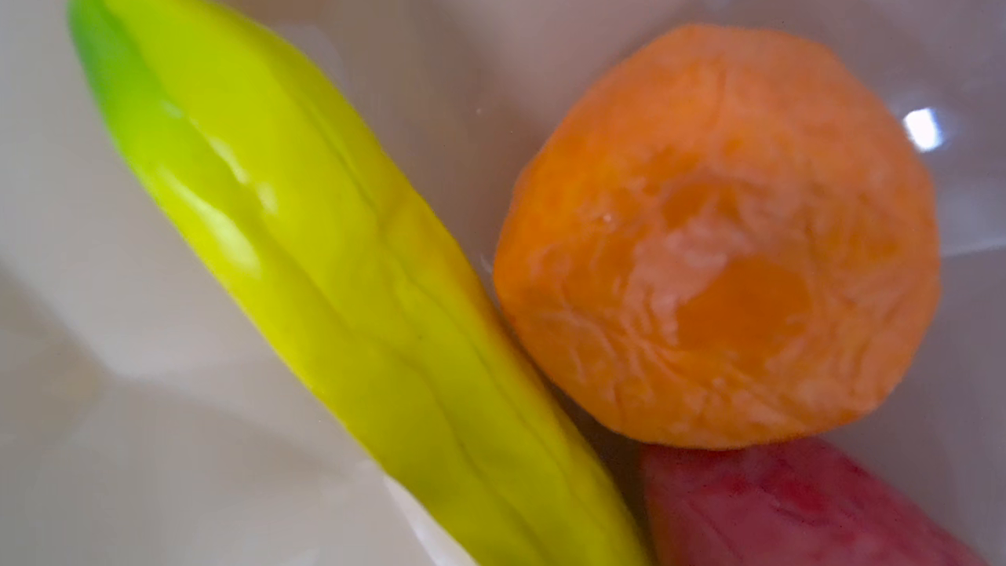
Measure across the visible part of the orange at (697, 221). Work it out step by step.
Physical size ~ 5.5 cm
Endpoints: (577, 103), (880, 401)
Size in the image = sqrt((880 - 577)**2 + (401 - 103)**2) = 425 px
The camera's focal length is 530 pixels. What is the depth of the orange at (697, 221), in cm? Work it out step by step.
Depth = focal length * physical size / size in the image = 530 * 5.5 / 425 = 6.9 cm
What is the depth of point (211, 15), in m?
0.063
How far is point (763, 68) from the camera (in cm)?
6.5
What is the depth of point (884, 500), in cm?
8.4
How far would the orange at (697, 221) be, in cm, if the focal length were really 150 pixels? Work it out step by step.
Depth = focal length * physical size / size in the image = 150 * 5.5 / 425 = 1.9 cm
